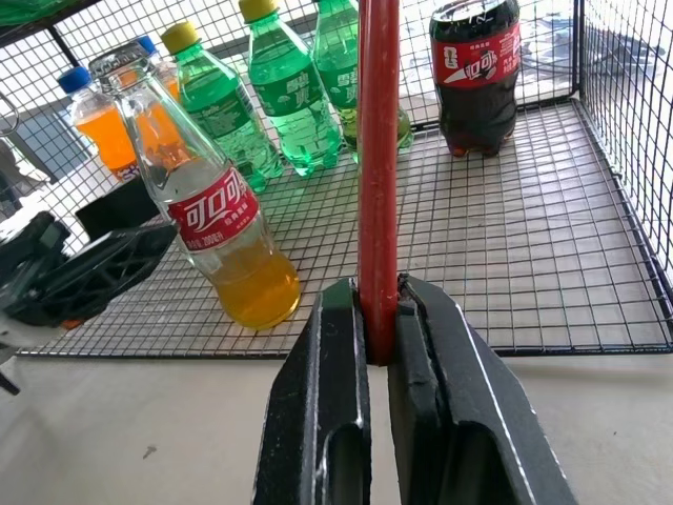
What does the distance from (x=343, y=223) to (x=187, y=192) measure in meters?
0.141

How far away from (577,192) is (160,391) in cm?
30.9

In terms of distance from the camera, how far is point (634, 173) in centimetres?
26.4

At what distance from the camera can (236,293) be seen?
0.886ft

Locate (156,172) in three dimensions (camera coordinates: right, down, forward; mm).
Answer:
(-96, -45, 228)

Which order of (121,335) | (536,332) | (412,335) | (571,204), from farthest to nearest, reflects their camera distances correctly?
(121,335)
(571,204)
(536,332)
(412,335)

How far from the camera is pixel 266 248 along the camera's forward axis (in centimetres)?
26.7

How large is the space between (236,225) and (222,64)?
19.5 centimetres

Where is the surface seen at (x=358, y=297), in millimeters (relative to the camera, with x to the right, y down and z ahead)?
(6, 9, 86)

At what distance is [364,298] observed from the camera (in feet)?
0.265

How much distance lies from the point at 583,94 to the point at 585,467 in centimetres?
30.5

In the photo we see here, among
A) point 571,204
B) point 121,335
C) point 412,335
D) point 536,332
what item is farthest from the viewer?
point 121,335

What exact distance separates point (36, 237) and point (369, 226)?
22.1 cm

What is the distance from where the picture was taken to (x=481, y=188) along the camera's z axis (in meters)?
0.313

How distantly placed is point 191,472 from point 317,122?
0.289 metres

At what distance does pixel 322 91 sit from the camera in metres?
0.373

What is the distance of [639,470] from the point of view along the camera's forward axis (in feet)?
0.521

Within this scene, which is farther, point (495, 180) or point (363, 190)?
point (495, 180)

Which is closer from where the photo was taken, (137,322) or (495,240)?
(495,240)

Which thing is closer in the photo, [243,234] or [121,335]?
[243,234]

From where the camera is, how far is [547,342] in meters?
0.208

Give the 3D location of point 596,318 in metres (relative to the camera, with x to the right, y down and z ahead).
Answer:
(0.134, 0.033, 0.208)

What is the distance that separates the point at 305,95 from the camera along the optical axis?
359 mm
